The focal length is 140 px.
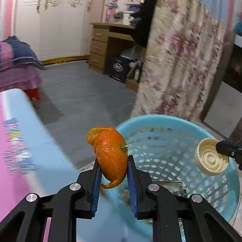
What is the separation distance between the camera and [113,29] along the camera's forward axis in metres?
1.576

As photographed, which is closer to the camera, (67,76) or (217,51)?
(217,51)

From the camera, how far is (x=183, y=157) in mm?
322

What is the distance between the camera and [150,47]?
0.583 meters

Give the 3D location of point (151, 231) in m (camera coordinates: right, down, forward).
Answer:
(0.034, 0.114, 0.114)

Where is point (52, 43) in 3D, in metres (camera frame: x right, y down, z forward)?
(-1.110, -1.288, 1.925)

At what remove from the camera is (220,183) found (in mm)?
216

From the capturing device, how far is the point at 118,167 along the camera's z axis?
10.3 cm

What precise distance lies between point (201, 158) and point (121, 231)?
0.143 metres

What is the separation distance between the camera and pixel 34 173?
0.514 feet

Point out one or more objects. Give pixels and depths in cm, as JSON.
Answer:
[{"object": "cup", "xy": [210, 157], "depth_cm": 17.7}, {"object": "wooden desk", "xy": [107, 45], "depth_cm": 169.2}, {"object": "light blue perforated waste basket", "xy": [227, 175], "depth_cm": 20.6}]

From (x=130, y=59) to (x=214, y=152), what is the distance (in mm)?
1714

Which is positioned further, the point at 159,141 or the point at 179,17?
the point at 179,17

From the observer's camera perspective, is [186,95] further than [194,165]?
Yes

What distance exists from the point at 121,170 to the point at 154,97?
63.1 centimetres

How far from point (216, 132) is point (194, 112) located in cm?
45.6

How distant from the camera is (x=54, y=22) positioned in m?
1.724

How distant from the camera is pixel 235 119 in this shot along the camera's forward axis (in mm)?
1072
